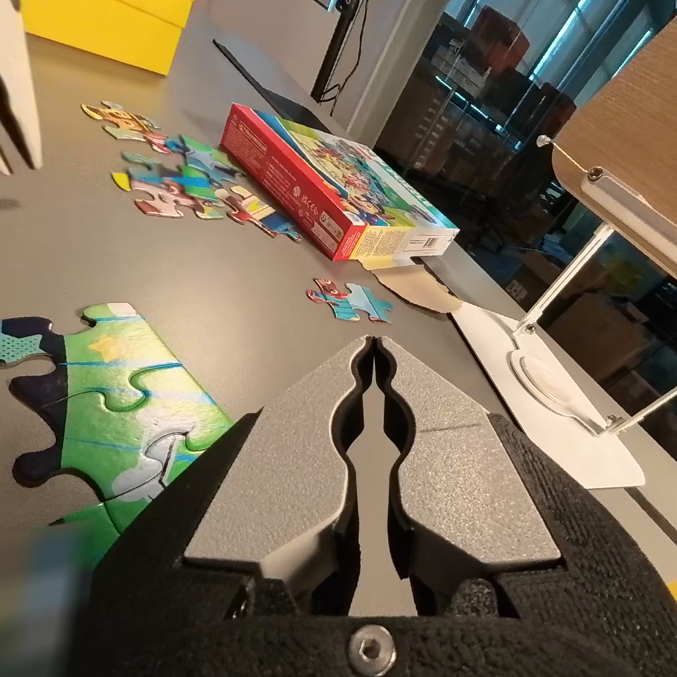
Give the 3D distance separating point (388, 317) and point (473, 414). (Unit: centimetres) Tell me briefly.

Best guess: 24.5 centimetres.

I want to know how far point (388, 317) is from the camera. (Unit: centimetres) Tell me briefly.

About 33.5 centimetres from the camera.

Let me know the depth of point (447, 580). (Unit: centimetres) Tell me briefly.

6.4 centimetres, roughly.

Work out how far point (43, 211) is from the camera's viewpoint. (Unit: centimetres) Tell me briefly.

Around 23.6 centimetres.

